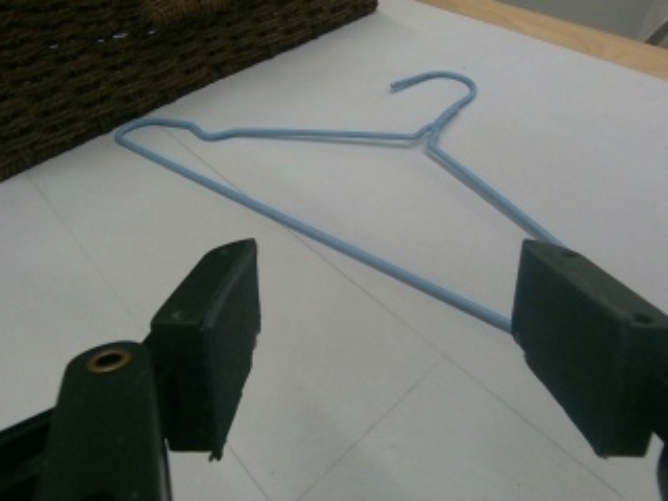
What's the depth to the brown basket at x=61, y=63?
0.295 metres, roughly.
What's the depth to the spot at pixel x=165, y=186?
0.291 metres, roughly.
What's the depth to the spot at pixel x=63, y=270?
0.250 metres, roughly.
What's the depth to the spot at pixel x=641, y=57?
0.398 metres, roughly.
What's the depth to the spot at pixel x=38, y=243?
0.266 metres, roughly.
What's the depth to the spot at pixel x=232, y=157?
0.306 metres, roughly.
